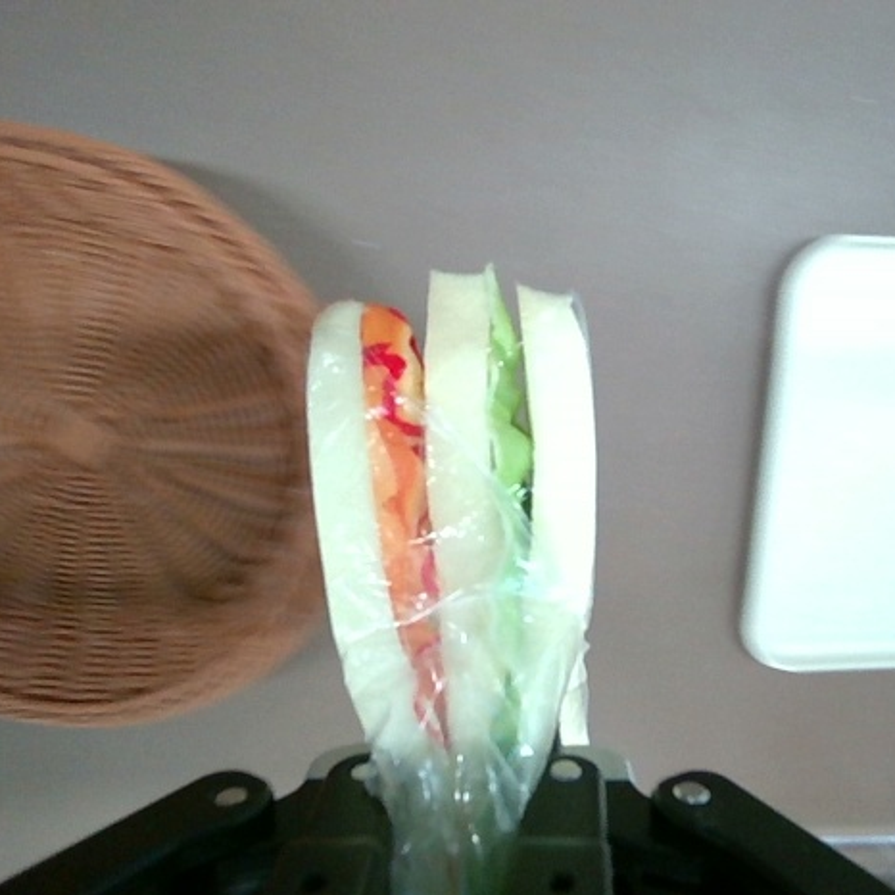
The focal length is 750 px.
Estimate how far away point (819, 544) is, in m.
0.45
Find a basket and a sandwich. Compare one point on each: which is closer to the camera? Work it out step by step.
Basket: pixel (95, 423), depth: about 38.5 cm
Sandwich: pixel (459, 519), depth: about 11.6 cm
Compare the depths: 11.6 < 38.5
Answer: sandwich
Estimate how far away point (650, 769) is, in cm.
49.8
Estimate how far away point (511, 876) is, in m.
0.09
